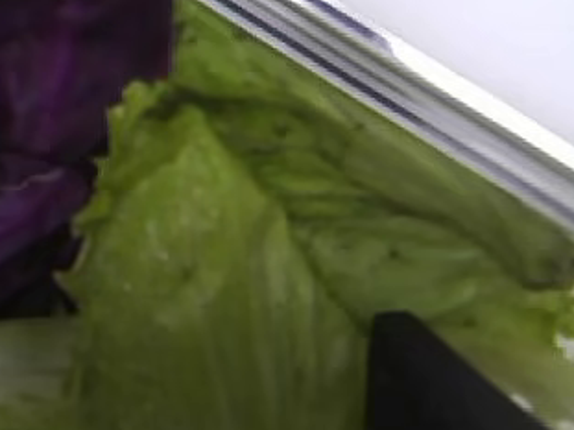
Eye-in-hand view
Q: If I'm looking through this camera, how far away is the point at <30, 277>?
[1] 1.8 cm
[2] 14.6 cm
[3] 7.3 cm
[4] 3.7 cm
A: 2
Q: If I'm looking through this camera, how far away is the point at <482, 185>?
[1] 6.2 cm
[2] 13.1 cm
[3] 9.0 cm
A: 2
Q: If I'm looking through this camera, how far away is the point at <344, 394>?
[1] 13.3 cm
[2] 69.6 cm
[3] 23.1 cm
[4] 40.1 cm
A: 1
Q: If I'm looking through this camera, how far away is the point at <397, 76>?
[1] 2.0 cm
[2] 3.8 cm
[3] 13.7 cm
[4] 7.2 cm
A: 3
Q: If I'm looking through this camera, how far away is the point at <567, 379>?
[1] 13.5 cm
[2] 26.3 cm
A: 1
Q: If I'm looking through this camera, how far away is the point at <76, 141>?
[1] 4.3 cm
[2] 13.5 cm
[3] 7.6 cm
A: 2
